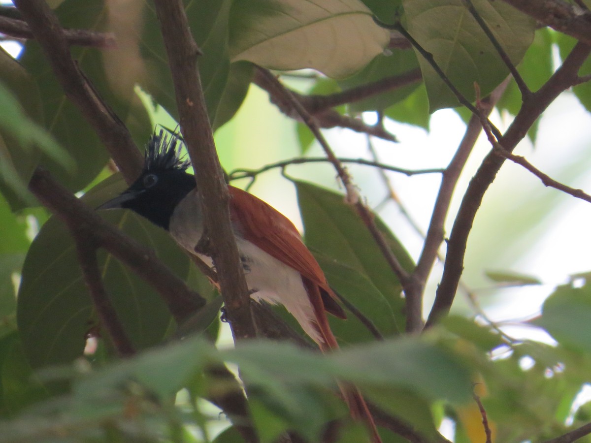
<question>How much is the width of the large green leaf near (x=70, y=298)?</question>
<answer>85 mm.</answer>
